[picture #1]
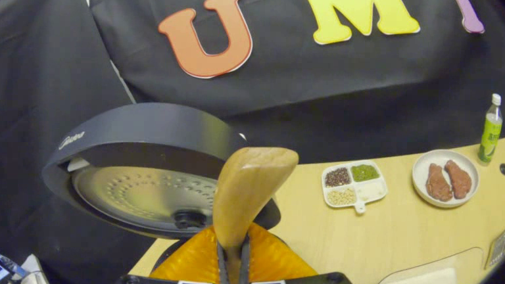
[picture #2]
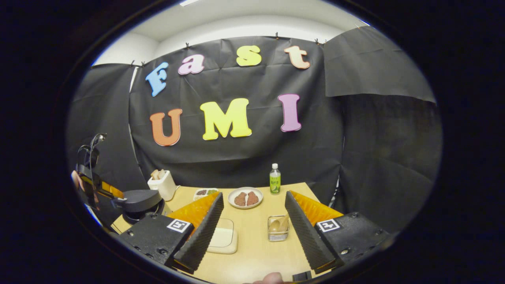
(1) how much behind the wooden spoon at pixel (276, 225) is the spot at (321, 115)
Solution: approx. 20in
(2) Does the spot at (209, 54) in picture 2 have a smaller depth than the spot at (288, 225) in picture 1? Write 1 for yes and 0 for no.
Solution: 0
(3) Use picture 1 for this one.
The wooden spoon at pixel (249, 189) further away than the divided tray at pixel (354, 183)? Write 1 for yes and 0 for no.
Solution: 0
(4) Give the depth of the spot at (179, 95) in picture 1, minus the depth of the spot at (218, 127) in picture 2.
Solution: -9in
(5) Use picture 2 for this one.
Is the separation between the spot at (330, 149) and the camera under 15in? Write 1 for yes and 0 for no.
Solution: 0
